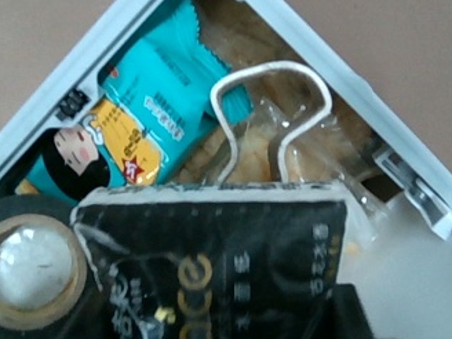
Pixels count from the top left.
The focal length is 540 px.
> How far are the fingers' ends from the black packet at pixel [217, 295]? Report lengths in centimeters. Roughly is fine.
The black packet at pixel [217, 295] sits 3 centimeters from the gripper's fingertips.
